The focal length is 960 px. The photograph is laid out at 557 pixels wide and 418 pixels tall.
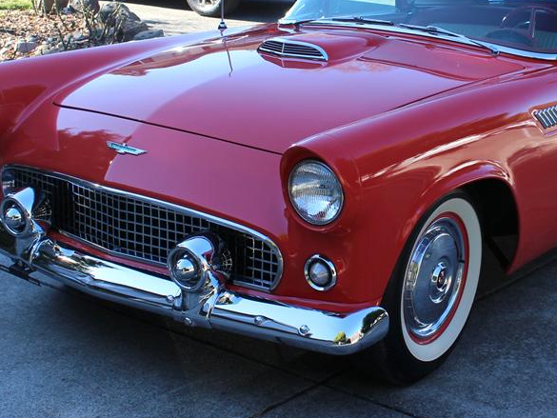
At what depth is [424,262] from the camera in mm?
3412

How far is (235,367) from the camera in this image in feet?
11.9

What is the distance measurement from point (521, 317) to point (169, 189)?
66.7 inches

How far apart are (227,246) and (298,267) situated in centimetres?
28

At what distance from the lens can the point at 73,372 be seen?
141 inches

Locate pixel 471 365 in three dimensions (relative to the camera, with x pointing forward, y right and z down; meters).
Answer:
(3.65, 0.74, 0.60)

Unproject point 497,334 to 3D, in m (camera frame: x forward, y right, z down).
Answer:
(3.90, 0.90, 0.52)

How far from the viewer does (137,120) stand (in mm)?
3574

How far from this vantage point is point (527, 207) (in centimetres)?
371

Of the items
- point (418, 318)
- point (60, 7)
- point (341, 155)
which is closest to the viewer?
point (341, 155)

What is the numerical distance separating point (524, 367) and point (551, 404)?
284 mm

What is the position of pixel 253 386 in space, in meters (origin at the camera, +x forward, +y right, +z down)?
(3.48, -0.09, 0.63)

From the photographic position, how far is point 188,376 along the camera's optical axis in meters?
3.54

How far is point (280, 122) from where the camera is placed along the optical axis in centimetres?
338

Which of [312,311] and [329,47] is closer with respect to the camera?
[312,311]

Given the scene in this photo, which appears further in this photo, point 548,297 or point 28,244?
point 548,297

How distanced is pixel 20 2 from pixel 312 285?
893cm

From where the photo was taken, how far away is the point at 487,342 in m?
3.84

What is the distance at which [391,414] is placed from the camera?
3294 millimetres

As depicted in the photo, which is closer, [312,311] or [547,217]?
[312,311]

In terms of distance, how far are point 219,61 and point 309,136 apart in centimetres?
105

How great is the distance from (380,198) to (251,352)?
3.29 feet

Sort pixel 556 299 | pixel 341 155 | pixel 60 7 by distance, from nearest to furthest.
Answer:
pixel 341 155
pixel 556 299
pixel 60 7
